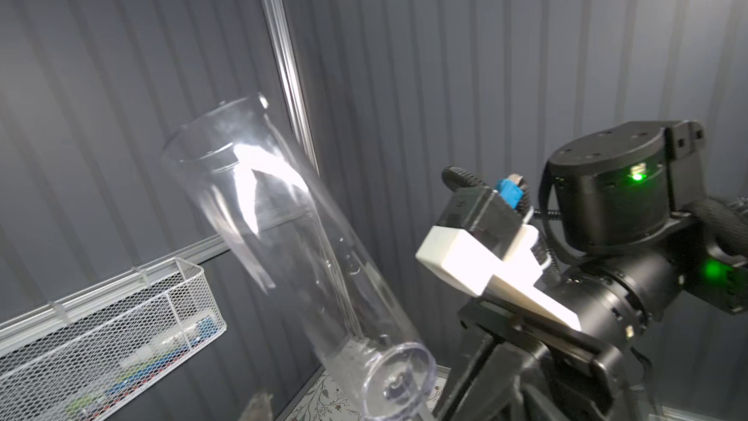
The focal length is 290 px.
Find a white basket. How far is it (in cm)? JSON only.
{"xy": [54, 387], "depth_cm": 34.3}
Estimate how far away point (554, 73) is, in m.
0.49
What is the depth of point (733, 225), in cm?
16.7
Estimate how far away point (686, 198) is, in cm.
17.2
